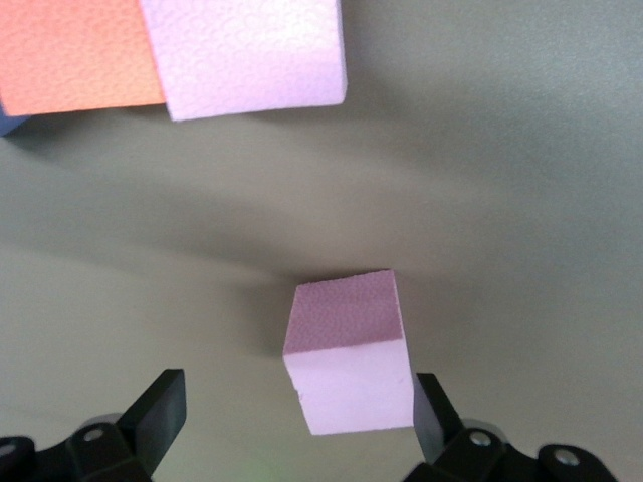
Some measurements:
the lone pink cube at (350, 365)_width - 5.9 cm
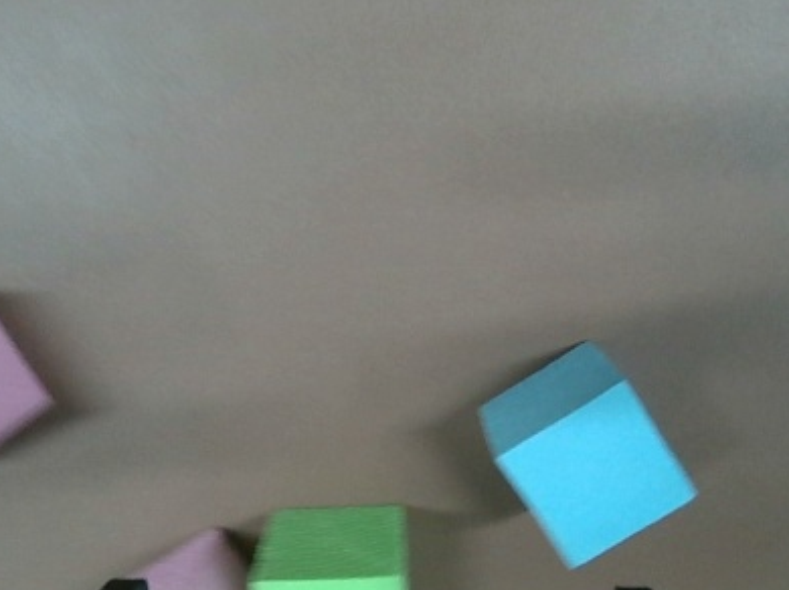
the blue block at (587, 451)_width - 6.1 cm
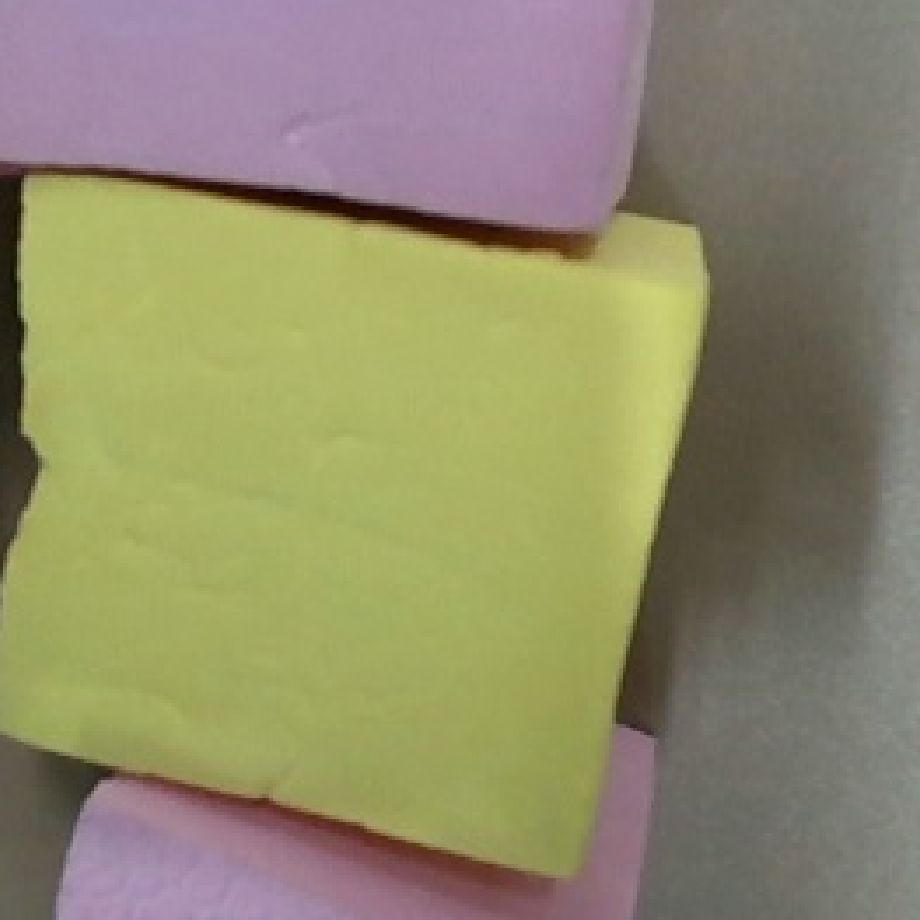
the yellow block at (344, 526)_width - 5.9 cm
